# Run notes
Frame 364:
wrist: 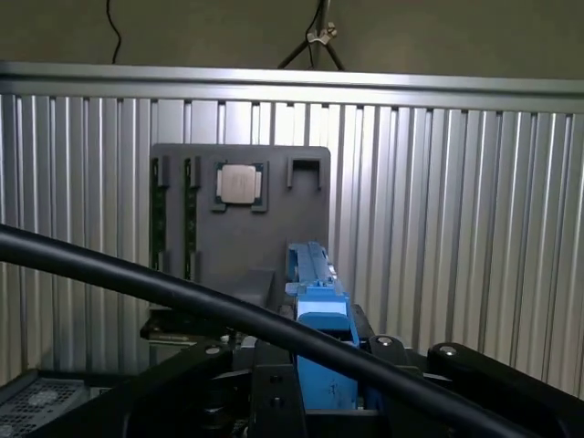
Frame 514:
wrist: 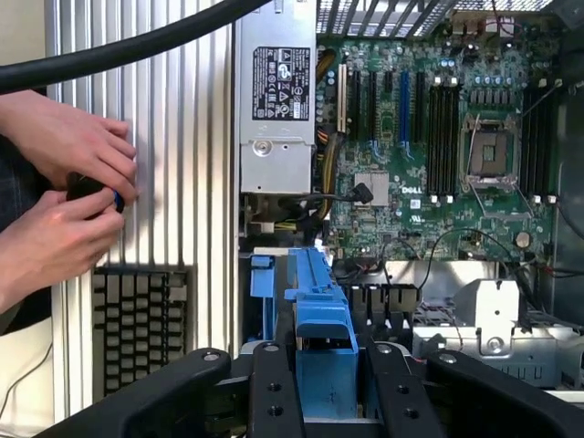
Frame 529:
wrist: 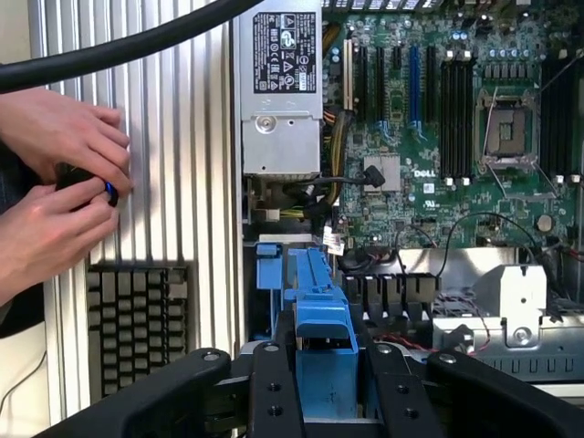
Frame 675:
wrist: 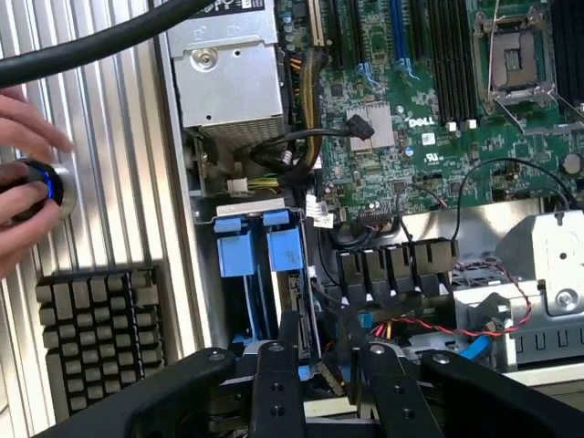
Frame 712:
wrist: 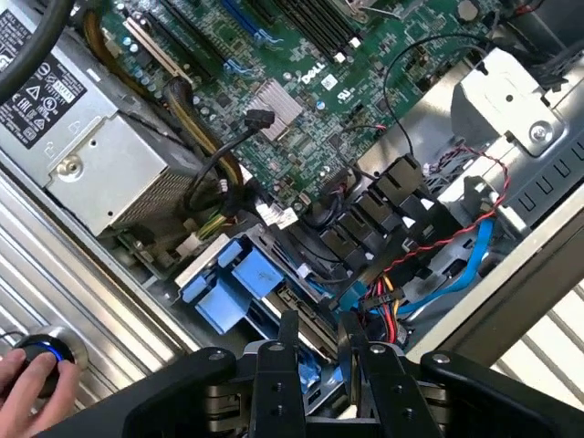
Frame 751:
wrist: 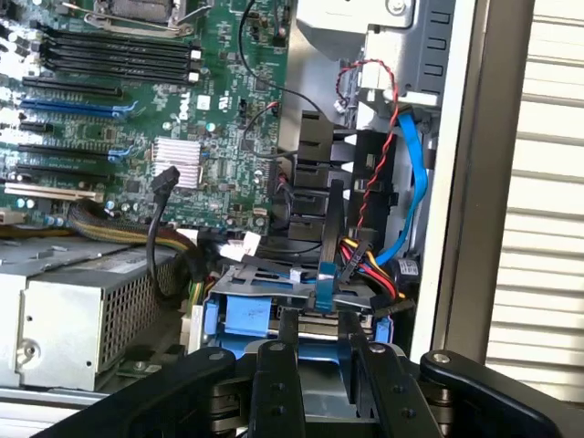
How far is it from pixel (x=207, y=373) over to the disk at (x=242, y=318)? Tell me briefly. 12.8 cm or so.
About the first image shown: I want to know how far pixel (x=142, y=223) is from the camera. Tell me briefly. Depth: 42.3 cm.
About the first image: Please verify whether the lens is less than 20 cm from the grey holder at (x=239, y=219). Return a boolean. False
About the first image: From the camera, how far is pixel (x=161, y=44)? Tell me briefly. Close to 121.8 cm.
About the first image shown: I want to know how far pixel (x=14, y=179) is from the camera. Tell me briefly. Estimated at 42.1 cm.
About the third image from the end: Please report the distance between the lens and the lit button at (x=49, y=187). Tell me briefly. Looks like 36.3 cm.
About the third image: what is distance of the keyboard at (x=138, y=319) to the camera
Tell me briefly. 43.6 cm or so.
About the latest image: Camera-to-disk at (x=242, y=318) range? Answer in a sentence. I'd estimate 21.9 cm.
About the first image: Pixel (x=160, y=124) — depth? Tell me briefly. About 41.2 cm.
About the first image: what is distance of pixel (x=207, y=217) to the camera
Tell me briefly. Depth: 41.3 cm.
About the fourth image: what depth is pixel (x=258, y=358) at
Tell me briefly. 10.3 cm, roughly.
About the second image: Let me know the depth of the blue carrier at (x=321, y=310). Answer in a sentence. The camera is 12.1 cm from the blue carrier at (x=321, y=310).
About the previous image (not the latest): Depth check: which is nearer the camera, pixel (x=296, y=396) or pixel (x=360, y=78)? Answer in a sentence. Pixel (x=296, y=396) is closer.
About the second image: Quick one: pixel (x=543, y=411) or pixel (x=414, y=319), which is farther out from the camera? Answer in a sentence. The more distant is pixel (x=414, y=319).
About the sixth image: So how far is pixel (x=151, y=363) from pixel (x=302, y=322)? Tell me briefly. Roughly 10.9 cm.
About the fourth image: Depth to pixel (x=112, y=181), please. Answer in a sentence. That's 39.5 cm.
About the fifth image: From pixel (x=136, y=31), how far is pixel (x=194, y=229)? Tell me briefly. Looks like 19.8 cm.
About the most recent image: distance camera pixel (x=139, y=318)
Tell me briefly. Estimated at 26.6 cm.
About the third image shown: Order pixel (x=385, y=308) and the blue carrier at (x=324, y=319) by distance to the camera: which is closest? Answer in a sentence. The nearer one is the blue carrier at (x=324, y=319).
